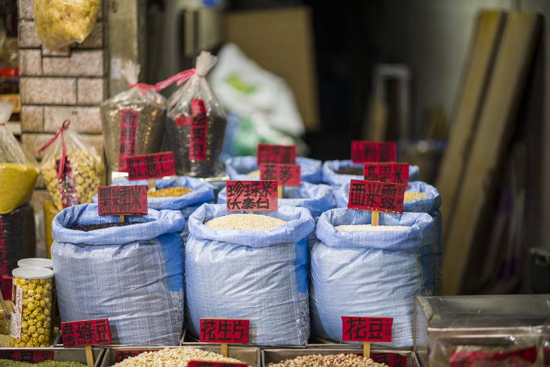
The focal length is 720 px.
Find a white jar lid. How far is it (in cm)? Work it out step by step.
Location: (32, 273)
Edge pixels: (11, 272), (53, 273)
Size in the image = √((53 - 11)² + (273 - 272)²) = 42 px
True size ≈ 12.7 cm
Depth = focal length · true size / size in the image = 720 · 12.7 / 42 = 217.7 cm
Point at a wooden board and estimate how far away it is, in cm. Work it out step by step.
Location: (491, 140)
Edge pixels: (445, 294), (526, 14)
Size in the image = √((526 - 445)² + (294 - 14)²) = 291 px
True size ≈ 154.0 cm
Depth = focal length · true size / size in the image = 720 · 154.0 / 291 = 381.0 cm
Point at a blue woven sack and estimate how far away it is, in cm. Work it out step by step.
Location: (121, 274)
Edge pixels: (55, 215), (182, 327)
Size in the image = √((182 - 55)² + (327 - 215)²) = 169 px
True size ≈ 50.5 cm
Depth = focal length · true size / size in the image = 720 · 50.5 / 169 = 215.1 cm
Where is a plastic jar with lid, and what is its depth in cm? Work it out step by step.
Location: (32, 307)
Edge pixels: (31, 346), (33, 267)
Size in the image = √((33 - 31)² + (346 - 267)²) = 79 px
True size ≈ 24.0 cm
Depth = focal length · true size / size in the image = 720 · 24.0 / 79 = 218.7 cm
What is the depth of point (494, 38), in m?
3.954
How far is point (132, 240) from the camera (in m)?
2.141
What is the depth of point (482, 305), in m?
2.078
